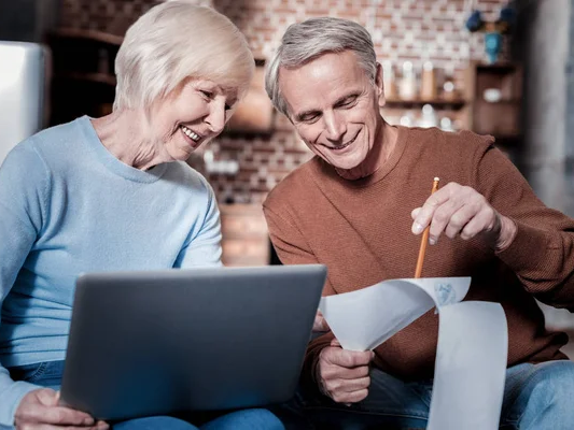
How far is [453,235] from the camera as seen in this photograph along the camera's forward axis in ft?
3.72

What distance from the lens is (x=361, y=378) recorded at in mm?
1237

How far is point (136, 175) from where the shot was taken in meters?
1.35

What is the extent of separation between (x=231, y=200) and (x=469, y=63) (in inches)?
95.3

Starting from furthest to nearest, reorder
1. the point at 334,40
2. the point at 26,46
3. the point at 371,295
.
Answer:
the point at 26,46 > the point at 334,40 > the point at 371,295

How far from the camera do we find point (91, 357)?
2.92ft

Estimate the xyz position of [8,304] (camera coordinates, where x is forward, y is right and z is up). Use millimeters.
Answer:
(1268, -524, -169)

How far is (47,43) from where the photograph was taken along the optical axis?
514 cm

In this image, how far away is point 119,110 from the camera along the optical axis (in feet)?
4.46

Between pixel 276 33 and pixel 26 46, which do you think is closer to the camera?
pixel 26 46

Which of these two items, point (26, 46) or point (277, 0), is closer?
point (26, 46)

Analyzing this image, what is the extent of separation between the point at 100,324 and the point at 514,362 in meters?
0.96

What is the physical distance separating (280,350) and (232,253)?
406 cm

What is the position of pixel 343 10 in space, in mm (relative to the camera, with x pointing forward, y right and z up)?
(5991, 496, 1816)

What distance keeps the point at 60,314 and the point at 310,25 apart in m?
0.80

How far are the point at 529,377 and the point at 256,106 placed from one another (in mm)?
4543

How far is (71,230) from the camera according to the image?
1259 mm

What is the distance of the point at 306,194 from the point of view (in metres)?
1.68

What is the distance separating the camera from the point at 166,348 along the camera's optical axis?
0.93 metres

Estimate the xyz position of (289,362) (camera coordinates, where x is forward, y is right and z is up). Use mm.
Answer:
(1043, 3, -228)

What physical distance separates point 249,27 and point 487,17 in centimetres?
217

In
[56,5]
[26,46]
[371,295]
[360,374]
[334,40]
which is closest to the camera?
[371,295]

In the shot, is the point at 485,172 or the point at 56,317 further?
the point at 485,172
